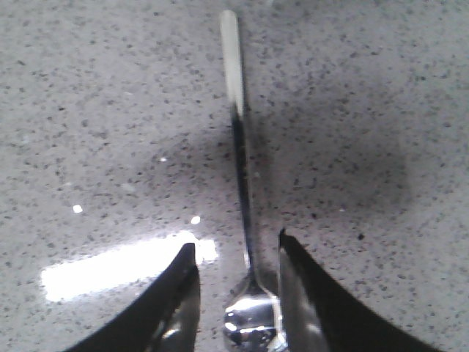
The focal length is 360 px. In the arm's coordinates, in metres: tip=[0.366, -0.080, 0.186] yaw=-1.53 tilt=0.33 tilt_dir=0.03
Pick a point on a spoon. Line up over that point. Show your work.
Spoon: at (253, 329)
Going straight down, the gripper lands at: (239, 223)
Gap right in the image ≈ 0.007 m
Gap up in the image ≈ -0.056 m
Image right, in the arm's axes = (cos(yaw), sin(yaw)) = (cos(-1.53), sin(-1.53)) = (0.041, -0.999)
Image up, in the arm's axes = (-sin(yaw), cos(yaw)) = (0.999, 0.041)
Move = gap right × image right + gap up × image up = 0.007 × (0.041, -0.999) + (-0.056) × (0.999, 0.041) = (-0.056, -0.009) m
New position = tip + move = (0.366, -0.080) + (-0.056, -0.009) = (0.310, -0.089) m
Distance to move = √((-0.056)² + (-0.009)²) = 0.057 m
Lined up already (within 0.02 m)? 0.057 ≥ 0.02, so no
